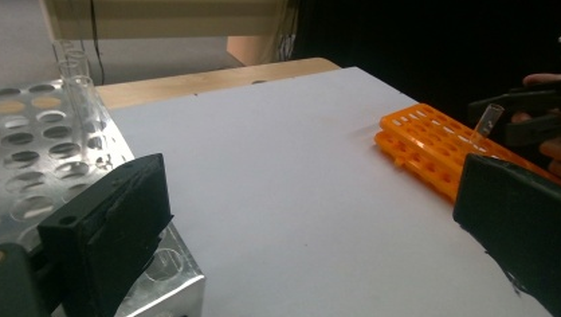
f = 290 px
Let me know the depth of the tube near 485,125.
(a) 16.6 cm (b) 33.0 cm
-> b
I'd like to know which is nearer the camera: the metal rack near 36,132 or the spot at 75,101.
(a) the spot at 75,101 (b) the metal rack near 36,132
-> b
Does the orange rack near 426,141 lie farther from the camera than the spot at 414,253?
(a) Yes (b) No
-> a
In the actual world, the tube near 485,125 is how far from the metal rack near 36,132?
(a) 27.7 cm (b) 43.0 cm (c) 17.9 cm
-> b
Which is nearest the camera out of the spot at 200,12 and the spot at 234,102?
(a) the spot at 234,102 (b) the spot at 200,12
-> a
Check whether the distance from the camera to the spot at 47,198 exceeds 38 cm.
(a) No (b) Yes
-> a
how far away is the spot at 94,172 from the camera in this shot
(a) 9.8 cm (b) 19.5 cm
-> b
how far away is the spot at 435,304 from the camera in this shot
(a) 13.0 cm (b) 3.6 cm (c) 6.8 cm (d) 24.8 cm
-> d
